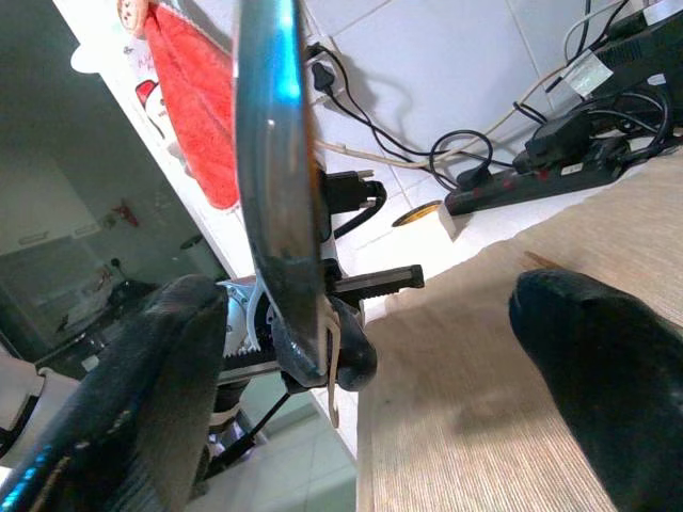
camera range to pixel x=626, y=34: 20.9 inches
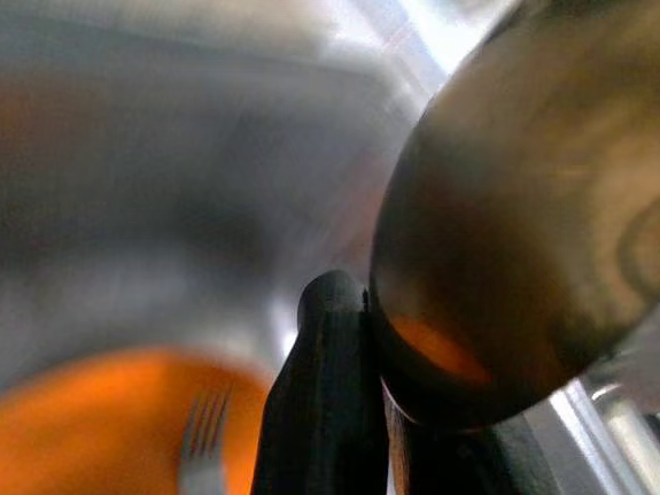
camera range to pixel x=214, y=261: 11.9 inches
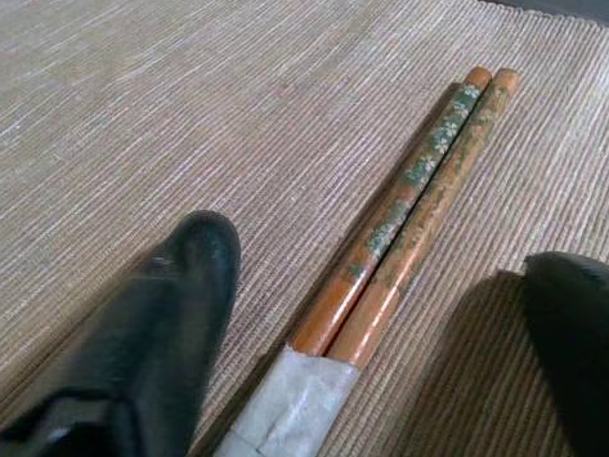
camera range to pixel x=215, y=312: 3.5 inches
